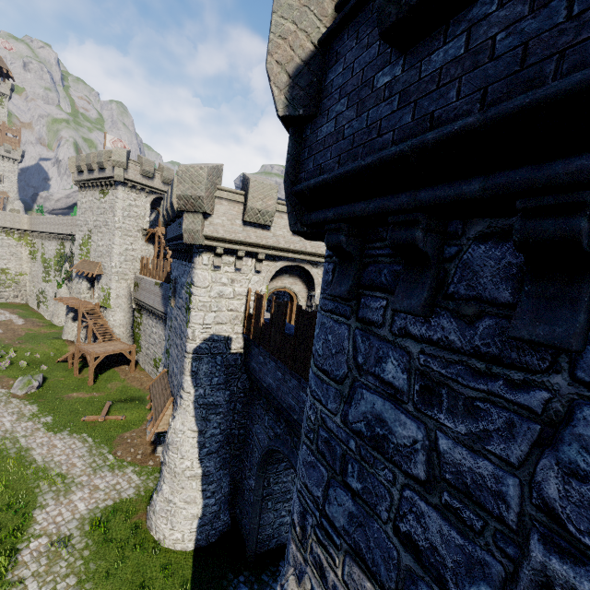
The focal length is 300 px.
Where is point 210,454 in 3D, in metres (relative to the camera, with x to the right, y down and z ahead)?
(-4.02, 7.58, 14.06)

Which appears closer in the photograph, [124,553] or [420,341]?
[420,341]

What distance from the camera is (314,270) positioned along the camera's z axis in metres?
15.9

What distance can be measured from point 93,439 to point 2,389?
12.5m

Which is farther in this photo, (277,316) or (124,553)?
(124,553)

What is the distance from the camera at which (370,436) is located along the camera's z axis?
312 centimetres

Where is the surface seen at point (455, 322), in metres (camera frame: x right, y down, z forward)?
(1.30, 0.22, 2.38)

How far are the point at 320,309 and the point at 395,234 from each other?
1.88 meters

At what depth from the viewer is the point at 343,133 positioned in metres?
3.09

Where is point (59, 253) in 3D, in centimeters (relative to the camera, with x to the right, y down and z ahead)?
(-3723, -648, 4662)

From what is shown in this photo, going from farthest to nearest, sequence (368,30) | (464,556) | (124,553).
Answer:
(124,553) > (368,30) > (464,556)

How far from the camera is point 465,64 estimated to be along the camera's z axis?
195 cm

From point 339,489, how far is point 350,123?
13.4 ft

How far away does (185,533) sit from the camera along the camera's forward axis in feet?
44.6

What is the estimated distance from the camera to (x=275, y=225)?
14.1 meters

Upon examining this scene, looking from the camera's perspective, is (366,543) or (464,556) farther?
(366,543)

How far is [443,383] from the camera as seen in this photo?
244 cm

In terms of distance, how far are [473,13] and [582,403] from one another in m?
2.51

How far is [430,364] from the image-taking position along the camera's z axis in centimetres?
256

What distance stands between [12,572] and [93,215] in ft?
109

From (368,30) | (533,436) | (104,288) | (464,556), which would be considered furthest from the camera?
(104,288)

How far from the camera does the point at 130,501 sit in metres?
15.8

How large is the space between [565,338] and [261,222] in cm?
1267
